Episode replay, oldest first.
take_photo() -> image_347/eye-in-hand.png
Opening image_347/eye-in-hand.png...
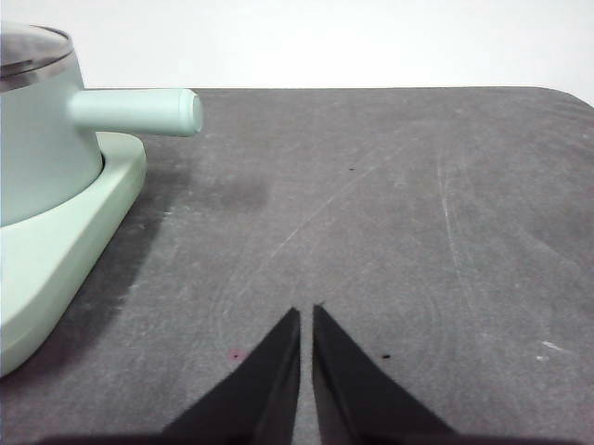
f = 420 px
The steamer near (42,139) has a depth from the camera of 26.0 centimetres.
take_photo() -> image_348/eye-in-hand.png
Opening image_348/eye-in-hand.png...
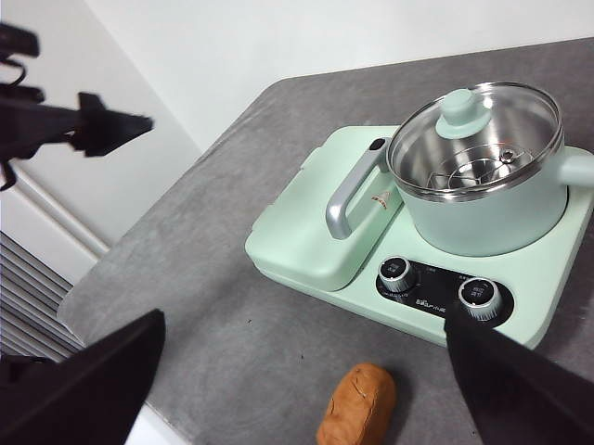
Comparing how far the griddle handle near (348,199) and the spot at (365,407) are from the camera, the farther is the griddle handle near (348,199).
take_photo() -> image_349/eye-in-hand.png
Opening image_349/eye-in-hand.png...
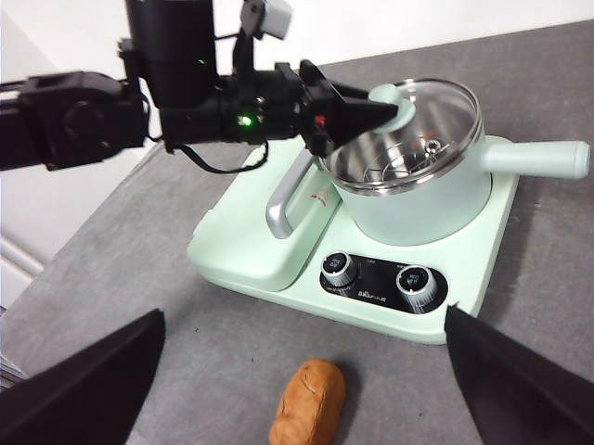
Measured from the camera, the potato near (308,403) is 37.4 centimetres away.
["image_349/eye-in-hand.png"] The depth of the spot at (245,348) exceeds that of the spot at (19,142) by 20.9 centimetres.
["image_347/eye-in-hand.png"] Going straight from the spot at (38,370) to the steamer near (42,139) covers 13.8 centimetres.
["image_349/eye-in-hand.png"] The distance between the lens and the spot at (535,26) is 66.9 centimetres.
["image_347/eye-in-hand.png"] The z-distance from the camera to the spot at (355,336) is 26.3 centimetres.
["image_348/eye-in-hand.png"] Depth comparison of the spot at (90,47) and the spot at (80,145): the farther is the spot at (90,47).
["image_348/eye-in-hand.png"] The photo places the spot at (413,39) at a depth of 83.1 centimetres.
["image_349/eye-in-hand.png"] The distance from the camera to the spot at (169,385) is 51.7 centimetres.
